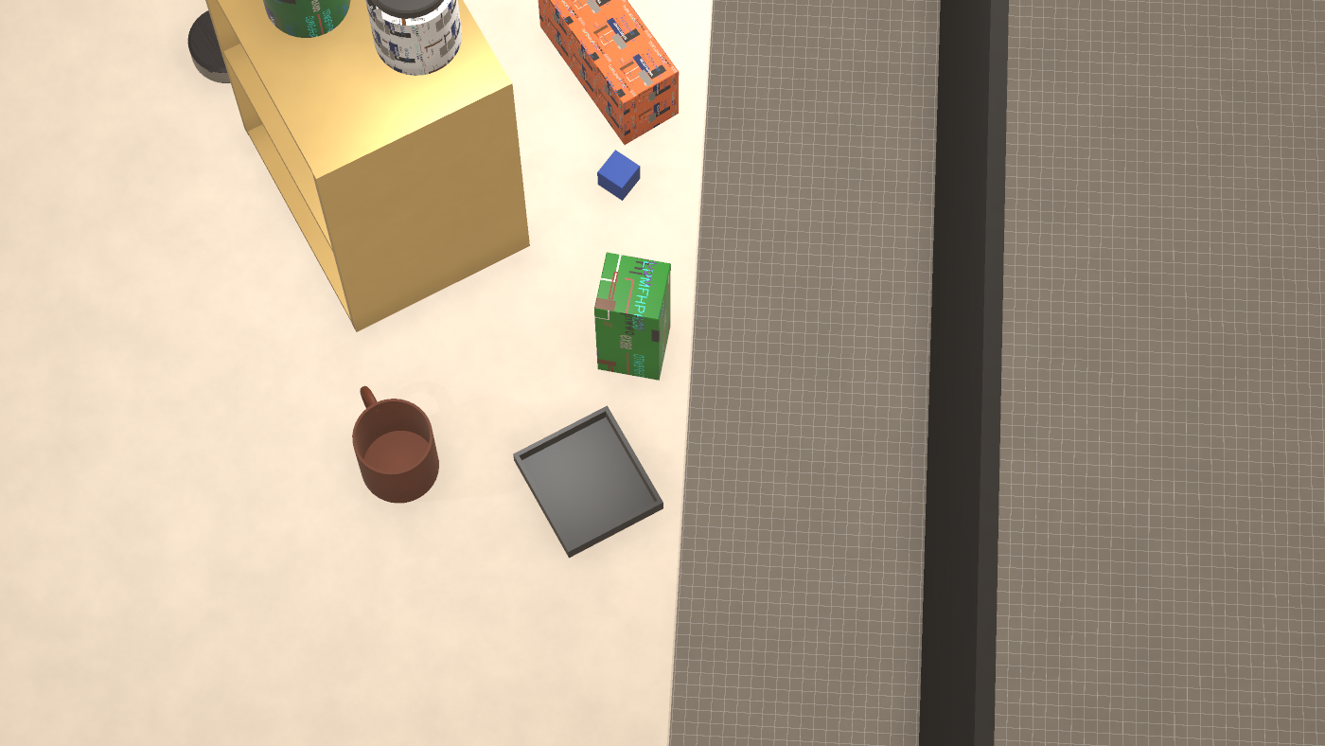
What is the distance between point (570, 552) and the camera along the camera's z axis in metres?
3.215

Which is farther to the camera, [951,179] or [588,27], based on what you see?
[951,179]

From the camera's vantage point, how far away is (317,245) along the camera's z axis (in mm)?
3351

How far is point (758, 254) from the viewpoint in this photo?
160.35 inches

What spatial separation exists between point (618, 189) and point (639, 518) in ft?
1.254

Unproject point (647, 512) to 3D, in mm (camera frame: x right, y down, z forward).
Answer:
(-16, 150, 3234)

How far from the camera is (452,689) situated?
10.433ft

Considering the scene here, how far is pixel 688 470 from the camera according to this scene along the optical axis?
396.3 centimetres

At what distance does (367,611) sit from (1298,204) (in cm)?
155.6

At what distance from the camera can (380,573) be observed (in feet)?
10.583

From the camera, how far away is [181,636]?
3201 mm

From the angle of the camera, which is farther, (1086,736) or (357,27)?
(1086,736)

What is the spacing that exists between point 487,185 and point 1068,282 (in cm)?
115.9

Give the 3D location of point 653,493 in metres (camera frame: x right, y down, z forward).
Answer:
(-0.010, 0.130, 3.234)

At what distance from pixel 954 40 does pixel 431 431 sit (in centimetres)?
105.7

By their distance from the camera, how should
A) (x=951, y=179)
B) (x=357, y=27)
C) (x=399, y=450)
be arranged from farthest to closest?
(x=951, y=179) > (x=399, y=450) > (x=357, y=27)

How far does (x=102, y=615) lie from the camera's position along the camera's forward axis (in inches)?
126.35
